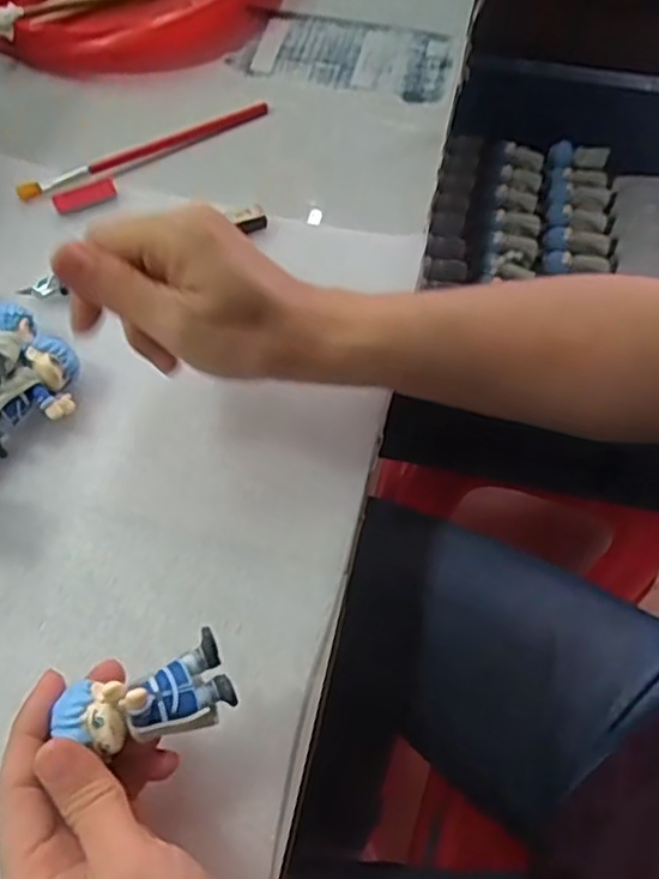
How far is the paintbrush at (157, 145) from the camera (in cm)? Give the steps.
Edge pixels: (17, 197), (268, 109)
Actual size parallel to the image plane: about 16.6 cm
Size in the image = sqrt((268 - 17)^2 + (197 - 109)^2) = 266 px
Focal length: about 750 px
Distance from the camera = focal length * actual size / size in the image = 750 * 16.6 / 266 = 46.8 cm
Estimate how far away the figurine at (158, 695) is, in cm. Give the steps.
Edge pixels: (49, 734), (221, 660)
Actual size parallel to the image plane: about 6.4 cm
Size in the image = sqrt((221 - 49)^2 + (734 - 660)^2) = 187 px
Distance from the camera = focal length * actual size / size in the image = 750 * 6.4 / 187 = 25.7 cm
